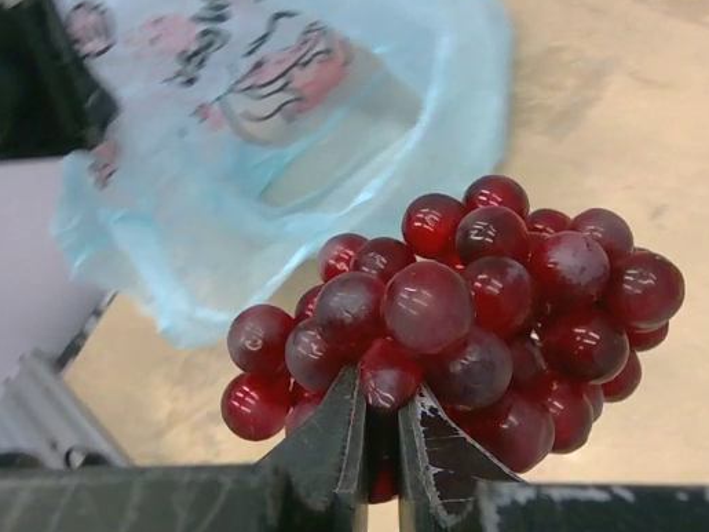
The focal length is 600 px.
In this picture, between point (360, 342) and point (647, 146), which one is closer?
point (360, 342)

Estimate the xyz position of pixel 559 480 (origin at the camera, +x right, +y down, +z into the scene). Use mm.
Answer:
(122, 127, 344)

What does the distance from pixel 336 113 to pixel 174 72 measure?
181 mm

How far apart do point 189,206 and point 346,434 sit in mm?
406

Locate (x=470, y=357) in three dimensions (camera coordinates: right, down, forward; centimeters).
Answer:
(2.4, 1.9, 12.5)

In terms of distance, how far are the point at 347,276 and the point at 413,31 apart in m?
0.314

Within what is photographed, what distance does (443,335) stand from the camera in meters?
0.122

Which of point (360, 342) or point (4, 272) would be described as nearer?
point (360, 342)

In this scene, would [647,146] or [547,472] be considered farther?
[647,146]

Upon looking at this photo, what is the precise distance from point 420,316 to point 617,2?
1.506 feet

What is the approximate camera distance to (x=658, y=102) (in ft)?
1.359

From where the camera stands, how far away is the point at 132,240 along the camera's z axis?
0.419 meters

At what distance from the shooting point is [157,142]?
458mm

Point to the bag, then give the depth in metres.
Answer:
(350, 94), 0.597 metres

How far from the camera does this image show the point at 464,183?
420 millimetres

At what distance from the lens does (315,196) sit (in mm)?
561

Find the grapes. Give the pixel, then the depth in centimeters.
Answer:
[482, 301], 13.4 centimeters

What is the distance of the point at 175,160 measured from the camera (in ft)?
1.547

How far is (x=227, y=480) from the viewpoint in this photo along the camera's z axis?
0.110 ft
